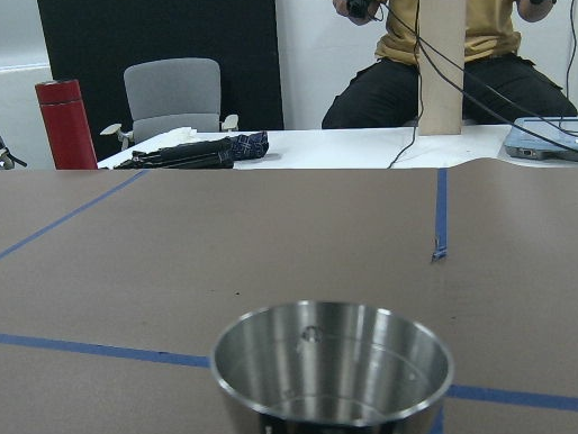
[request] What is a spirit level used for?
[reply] It is used to check whether a surface is level or upright.
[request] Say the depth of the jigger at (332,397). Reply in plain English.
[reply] Approximately 22.4 cm.
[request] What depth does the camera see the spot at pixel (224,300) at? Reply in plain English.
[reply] It's 38.4 cm away.
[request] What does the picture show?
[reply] A shiny metal cup is close to the camera over a brown tabletop marked with blue tape, with a white table, an office chair and a seated person behind.
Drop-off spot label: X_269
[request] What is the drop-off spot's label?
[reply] The drop-off spot's label is X_269.
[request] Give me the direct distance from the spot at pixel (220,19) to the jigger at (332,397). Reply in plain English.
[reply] 233.1 cm or so.
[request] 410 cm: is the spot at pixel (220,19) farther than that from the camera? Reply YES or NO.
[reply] NO.
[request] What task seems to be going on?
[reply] Handling a metal cup
